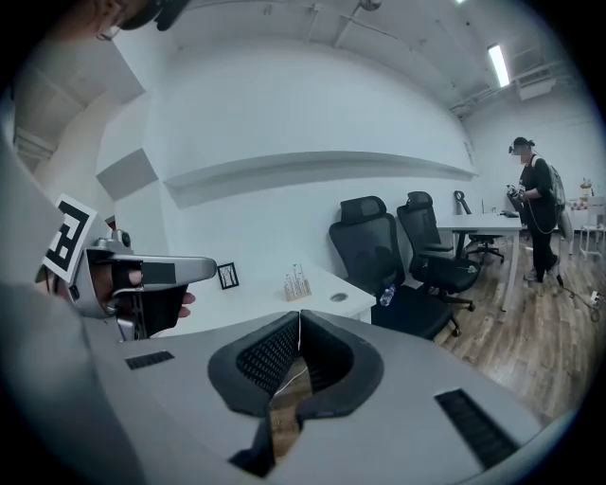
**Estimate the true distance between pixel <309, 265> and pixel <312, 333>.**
About 90.2 cm

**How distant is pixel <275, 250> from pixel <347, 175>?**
About 80.6 cm

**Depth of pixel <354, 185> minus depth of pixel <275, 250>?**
About 14.2 cm

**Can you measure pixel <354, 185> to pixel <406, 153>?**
About 66.3 cm

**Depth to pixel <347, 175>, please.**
About 105.3 cm

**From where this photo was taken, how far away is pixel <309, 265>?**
About 98.5 cm

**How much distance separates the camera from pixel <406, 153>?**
About 103.9 cm

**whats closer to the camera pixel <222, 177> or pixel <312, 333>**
Pixel <312, 333>

